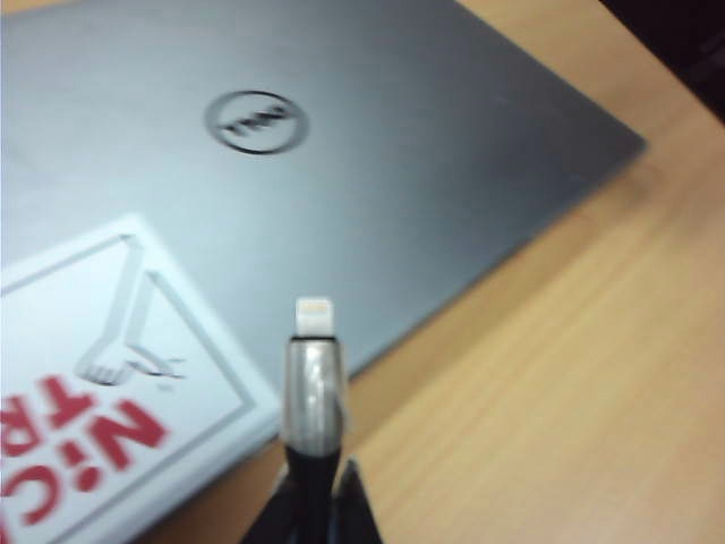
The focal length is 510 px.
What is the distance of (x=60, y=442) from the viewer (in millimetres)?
139

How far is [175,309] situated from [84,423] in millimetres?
41

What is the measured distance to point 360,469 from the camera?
168 millimetres

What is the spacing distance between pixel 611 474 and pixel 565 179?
127 mm

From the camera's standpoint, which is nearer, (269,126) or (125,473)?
(125,473)

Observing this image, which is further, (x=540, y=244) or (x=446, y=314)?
(x=540, y=244)

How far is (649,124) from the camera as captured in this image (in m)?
0.310

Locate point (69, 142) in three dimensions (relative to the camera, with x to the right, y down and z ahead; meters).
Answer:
(-0.115, -0.050, 0.196)

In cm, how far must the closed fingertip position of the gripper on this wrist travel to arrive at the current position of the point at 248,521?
7.5

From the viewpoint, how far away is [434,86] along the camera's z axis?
0.259 meters

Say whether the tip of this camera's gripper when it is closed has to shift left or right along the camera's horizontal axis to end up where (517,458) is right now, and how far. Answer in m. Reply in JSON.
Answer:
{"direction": "right", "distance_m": 0.060}

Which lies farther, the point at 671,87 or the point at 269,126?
the point at 671,87

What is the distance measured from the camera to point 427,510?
0.165 m

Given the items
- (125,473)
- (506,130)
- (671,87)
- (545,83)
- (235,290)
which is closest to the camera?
(125,473)

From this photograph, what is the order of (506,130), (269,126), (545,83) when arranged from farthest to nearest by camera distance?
(545,83), (506,130), (269,126)

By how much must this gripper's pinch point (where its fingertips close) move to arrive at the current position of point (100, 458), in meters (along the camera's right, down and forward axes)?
(-0.063, 0.012, 0.043)

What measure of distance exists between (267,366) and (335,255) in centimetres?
5.0

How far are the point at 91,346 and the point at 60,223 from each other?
0.049 m

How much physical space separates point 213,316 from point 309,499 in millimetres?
95

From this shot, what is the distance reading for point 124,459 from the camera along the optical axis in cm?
13.9

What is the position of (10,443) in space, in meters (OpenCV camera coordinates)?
(-0.096, 0.045, 0.136)

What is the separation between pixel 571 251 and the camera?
24.0cm

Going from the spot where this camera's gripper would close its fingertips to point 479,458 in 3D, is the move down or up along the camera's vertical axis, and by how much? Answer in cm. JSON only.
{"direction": "down", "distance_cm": 2.6}

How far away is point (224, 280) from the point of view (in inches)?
6.91

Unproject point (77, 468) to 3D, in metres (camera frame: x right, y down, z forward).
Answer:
(-0.078, 0.051, 0.136)

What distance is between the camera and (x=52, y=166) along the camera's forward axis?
0.189 meters

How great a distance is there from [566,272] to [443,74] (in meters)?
0.120
